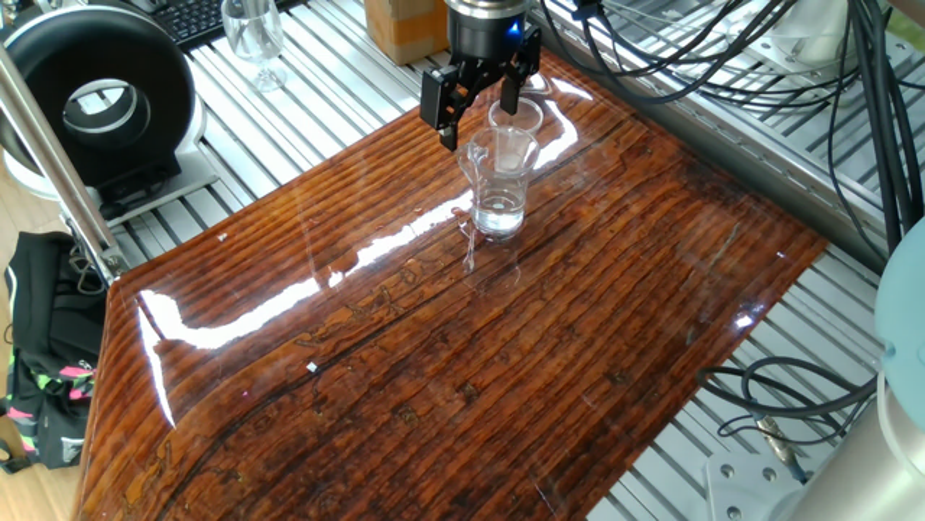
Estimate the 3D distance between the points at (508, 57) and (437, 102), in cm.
9.4
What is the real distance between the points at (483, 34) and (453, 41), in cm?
3.8
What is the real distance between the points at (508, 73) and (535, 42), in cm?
4.5
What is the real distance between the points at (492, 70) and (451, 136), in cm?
8.0
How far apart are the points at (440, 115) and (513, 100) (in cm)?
11.8
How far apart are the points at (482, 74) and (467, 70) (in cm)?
1.6
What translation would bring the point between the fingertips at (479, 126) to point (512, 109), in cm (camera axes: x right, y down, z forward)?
3.8, -2.1, 0.9
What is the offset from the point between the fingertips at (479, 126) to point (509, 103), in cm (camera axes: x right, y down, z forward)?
3.4, -2.8, 0.8
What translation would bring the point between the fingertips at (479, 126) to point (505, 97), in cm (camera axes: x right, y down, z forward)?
3.0, -3.4, 0.8
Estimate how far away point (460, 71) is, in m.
0.652
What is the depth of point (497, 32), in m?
0.615
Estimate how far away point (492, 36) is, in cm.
61.7
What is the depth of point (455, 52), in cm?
64.6
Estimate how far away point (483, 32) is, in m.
0.614
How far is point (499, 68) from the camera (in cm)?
68.7
